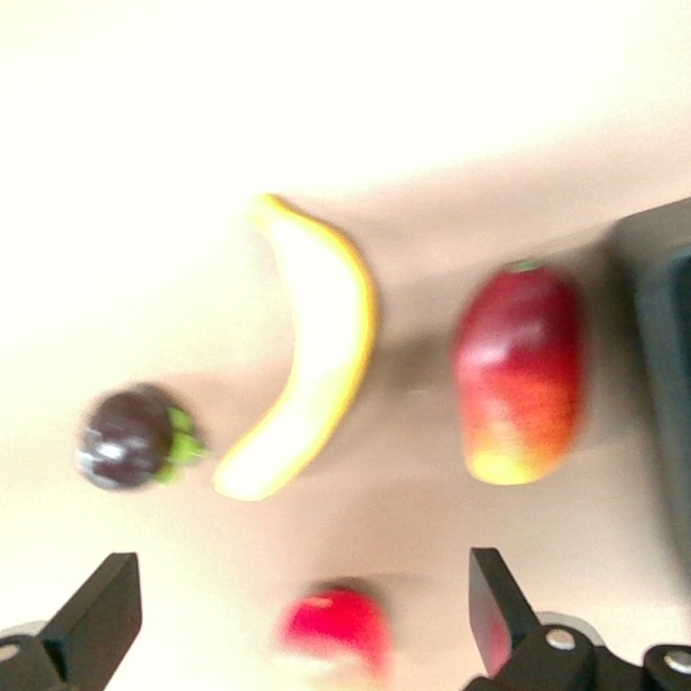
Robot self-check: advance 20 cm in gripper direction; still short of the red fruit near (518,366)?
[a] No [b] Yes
[a]
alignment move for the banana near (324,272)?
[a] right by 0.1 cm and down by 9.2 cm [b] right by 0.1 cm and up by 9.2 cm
[b]
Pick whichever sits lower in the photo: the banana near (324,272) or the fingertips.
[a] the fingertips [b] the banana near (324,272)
[a]
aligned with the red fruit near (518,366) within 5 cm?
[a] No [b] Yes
[a]
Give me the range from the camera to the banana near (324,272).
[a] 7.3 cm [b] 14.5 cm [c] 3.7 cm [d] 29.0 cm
[d]
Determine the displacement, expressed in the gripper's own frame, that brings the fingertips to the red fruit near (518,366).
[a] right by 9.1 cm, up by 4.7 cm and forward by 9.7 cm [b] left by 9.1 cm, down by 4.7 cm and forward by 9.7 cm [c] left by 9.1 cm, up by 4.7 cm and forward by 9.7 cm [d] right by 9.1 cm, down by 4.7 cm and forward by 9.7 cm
[a]
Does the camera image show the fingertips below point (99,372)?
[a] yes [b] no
[a]
